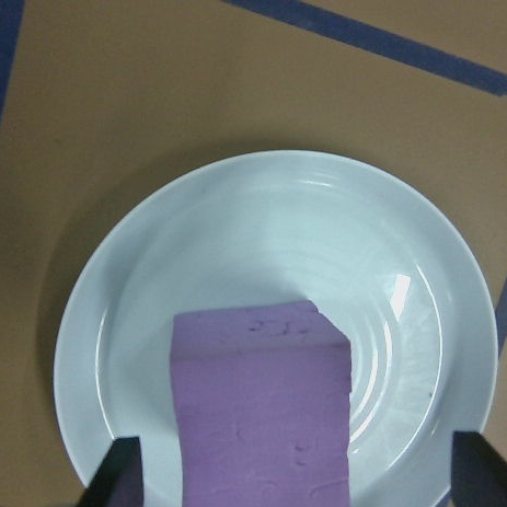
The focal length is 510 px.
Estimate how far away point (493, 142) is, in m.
0.23
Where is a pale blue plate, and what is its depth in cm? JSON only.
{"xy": [264, 219], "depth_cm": 21.7}
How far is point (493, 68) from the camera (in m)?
0.23
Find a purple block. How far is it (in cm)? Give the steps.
Pixel: (264, 428)
Edge pixels: (176, 421), (348, 406)
Size in the image = √((348 - 176)² + (421 - 406)²) = 173 px
Real size ≈ 5.7 cm
Depth = focal length × real size / size in the image = 510 × 5.7 / 173 = 16.8 cm
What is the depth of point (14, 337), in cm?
21.4
